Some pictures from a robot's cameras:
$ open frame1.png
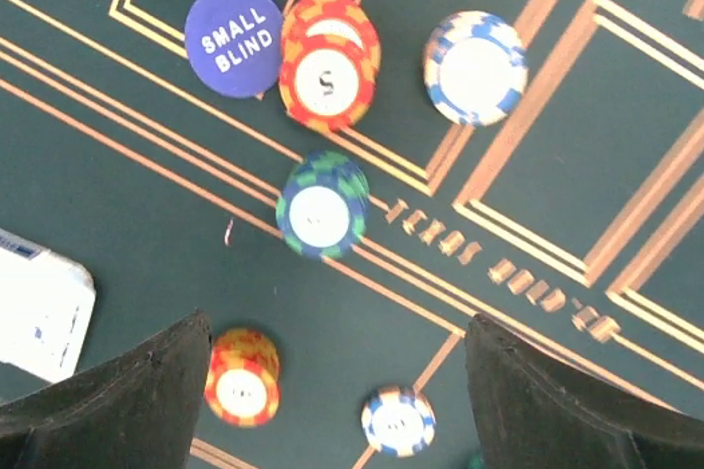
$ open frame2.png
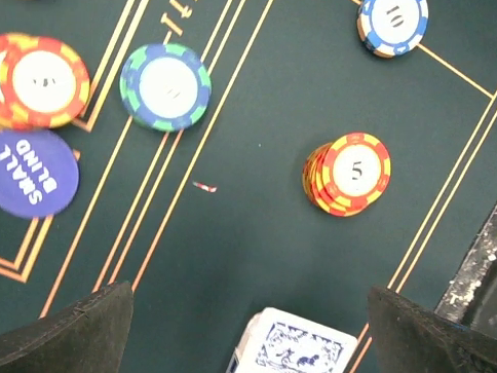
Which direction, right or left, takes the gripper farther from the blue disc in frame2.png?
Right
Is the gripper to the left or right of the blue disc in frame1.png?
Right
